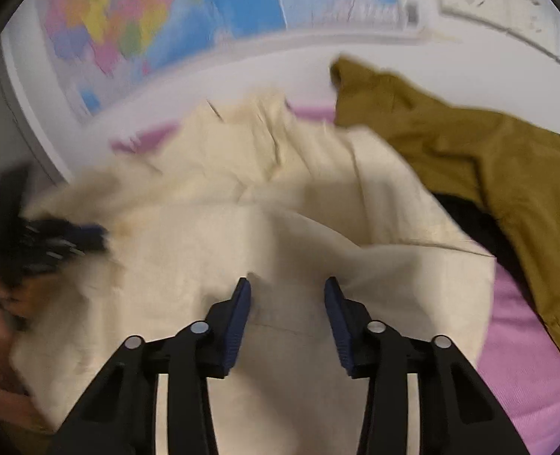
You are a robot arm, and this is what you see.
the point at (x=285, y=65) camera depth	9.3 in
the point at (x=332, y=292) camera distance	4.1 in
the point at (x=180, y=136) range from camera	10.9 in
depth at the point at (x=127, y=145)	19.5 in
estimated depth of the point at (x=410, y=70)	7.0 in
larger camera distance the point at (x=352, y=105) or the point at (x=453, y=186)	the point at (x=352, y=105)
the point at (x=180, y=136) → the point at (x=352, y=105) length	8.8 in
